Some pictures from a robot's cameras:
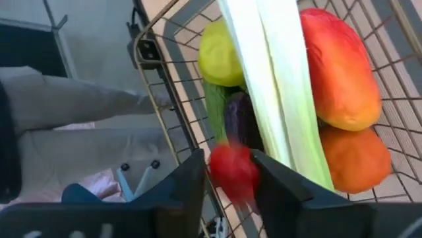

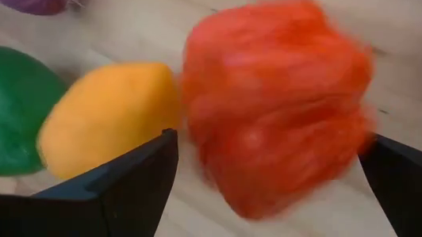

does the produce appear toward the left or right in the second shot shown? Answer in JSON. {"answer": "left"}
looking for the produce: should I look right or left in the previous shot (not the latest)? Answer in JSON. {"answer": "right"}
